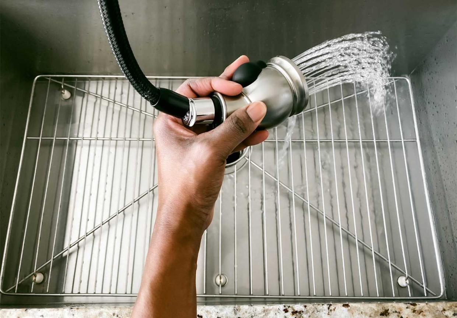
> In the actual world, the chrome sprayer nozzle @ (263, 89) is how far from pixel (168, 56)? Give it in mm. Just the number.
282
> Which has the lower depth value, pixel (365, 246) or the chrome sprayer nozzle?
chrome sprayer nozzle
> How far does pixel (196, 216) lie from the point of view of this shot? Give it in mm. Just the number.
509
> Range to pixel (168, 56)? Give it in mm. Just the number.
784
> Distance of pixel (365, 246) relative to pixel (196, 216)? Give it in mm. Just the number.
311
